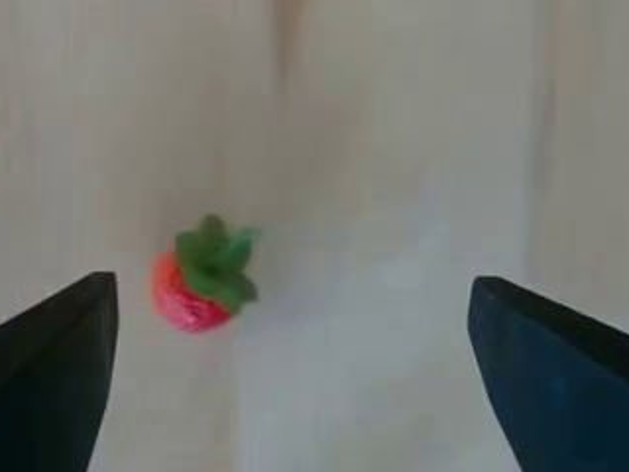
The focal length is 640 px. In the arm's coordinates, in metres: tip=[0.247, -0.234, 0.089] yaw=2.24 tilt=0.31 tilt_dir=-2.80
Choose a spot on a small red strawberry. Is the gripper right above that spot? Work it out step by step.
Small red strawberry: at (199, 276)
Going straight down, the gripper lands at: (244, 256)
Gap right in the image ≈ -0.013 m
Gap up in the image ≈ -0.004 m
Image right, in the arm's axes = (cos(yaw), sin(yaw)) = (cos(2.24), sin(2.24)) = (-0.620, 0.784)
Image up, in the arm's axes = (-sin(yaw), cos(yaw)) = (-0.784, -0.620)
Move = gap right × image right + gap up × image up = -0.013 × (-0.620, 0.784) + (-0.004) × (-0.784, -0.620) = (0.011, -0.008) m
Target = tip + move = (0.247, -0.234) + (0.011, -0.008) = (0.258, -0.242) m
Distance to move = √(0.011² + (-0.008)²) = 0.014 m
Lined up (within 0.02 m)? 0.014 < 0.02, so yes
